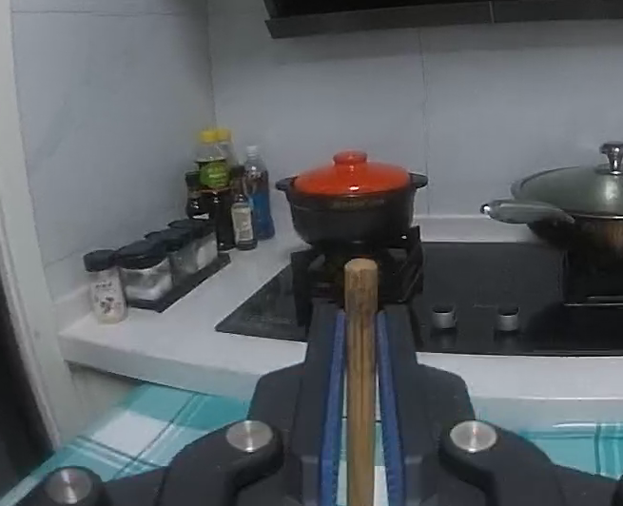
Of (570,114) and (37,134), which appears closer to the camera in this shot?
(37,134)

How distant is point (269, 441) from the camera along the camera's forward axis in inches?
3.30

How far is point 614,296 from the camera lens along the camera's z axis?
0.775 meters

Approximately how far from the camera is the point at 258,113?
1.262m

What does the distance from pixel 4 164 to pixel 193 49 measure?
1.857ft

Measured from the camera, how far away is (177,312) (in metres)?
0.937

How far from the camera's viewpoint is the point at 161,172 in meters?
1.115

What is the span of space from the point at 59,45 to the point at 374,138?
25.61 inches

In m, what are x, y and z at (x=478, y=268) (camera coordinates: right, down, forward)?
(0.288, 0.031, 0.985)

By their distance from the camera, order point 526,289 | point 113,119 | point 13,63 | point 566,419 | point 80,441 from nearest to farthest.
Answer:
point 566,419
point 80,441
point 13,63
point 526,289
point 113,119

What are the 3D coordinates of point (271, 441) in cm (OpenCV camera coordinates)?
(-0.6, 2.8, 8.4)

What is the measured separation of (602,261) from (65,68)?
87.2 centimetres

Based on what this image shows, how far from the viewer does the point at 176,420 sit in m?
0.729

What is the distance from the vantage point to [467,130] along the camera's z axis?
3.637ft

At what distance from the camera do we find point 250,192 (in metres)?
1.218

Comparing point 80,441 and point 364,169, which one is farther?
point 364,169

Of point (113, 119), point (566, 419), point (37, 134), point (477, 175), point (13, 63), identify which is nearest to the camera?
point (566, 419)

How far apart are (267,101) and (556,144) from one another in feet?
2.029

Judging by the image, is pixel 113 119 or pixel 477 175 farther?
pixel 477 175

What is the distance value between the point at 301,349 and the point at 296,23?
64.4 centimetres

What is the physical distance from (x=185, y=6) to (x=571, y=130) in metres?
0.834

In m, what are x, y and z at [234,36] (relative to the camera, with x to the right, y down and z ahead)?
(-0.176, -0.473, 1.224)

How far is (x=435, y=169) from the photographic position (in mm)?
1162
